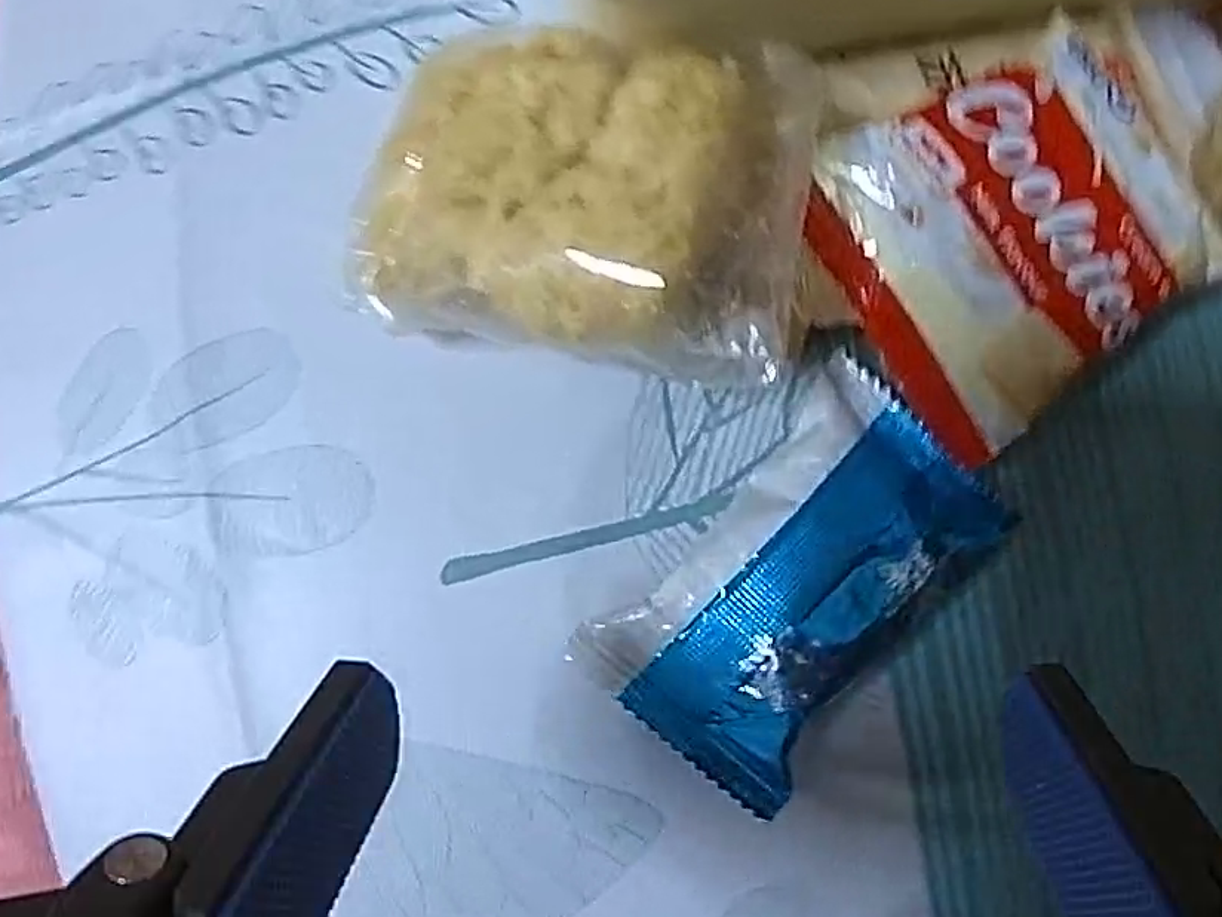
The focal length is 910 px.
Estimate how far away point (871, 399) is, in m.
0.180
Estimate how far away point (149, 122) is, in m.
0.193
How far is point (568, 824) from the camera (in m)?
0.176
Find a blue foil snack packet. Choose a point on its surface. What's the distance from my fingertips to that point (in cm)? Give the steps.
Where the fingertips would meet: at (687, 675), depth ≈ 13.1 cm
Blue foil snack packet: at (854, 520), depth ≈ 16.8 cm
Forward = object depth - fingertip depth = 16.8 - 13.1 = 3.7 cm
Right of the fingertips ≈ 3.1 cm
Down from the fingertips ≈ -1.9 cm
Distance = sqrt(forward^2 + right^2 + down^2) = sqrt(3.7^2 + 3.1^2 + (-1.9)^2) = 5.2 cm
